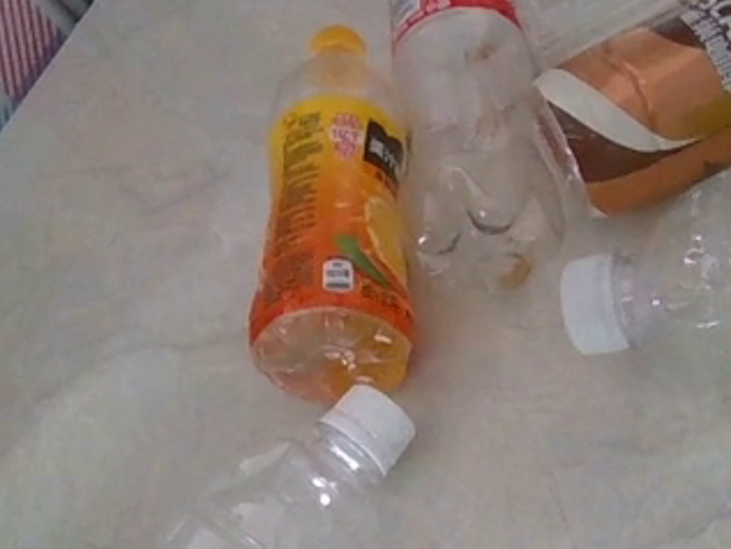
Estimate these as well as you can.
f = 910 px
Straight-line distance, the surface at (127, 171) to the surface at (323, 400)? Roughly is fine. 298 mm
What is the direct line distance between the surface at (17, 441) and the surface at (609, 197)? Roughly is fine. 343 mm
Tell me the distance between the camera and the surface at (17, 441). Roughly is fine. 489 mm
i need the depth for the surface at (171, 386)
Roughly is fine. 445 mm
